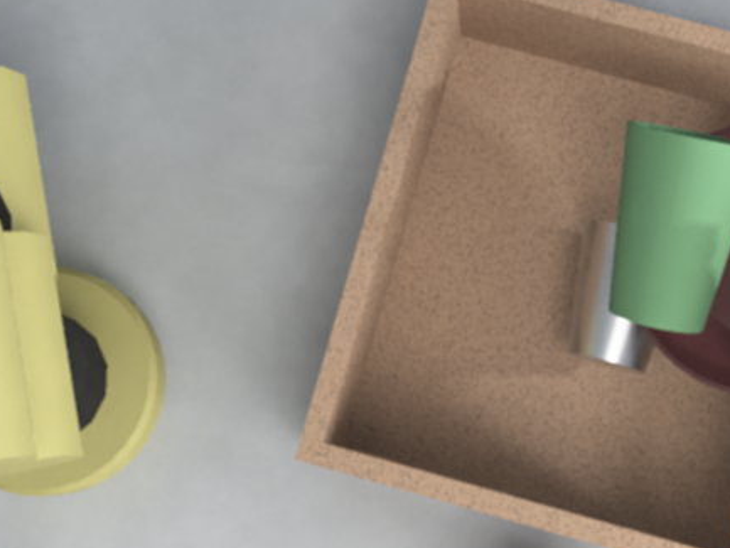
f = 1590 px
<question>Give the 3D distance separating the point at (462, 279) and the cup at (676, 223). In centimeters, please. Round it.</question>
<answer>19</answer>
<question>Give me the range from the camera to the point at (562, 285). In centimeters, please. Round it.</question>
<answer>101</answer>
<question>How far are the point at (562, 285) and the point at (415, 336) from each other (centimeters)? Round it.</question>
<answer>10</answer>
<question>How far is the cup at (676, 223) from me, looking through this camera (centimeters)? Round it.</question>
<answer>86</answer>
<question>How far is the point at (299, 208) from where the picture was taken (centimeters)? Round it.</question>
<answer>103</answer>
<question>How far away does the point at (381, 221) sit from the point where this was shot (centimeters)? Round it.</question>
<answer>90</answer>
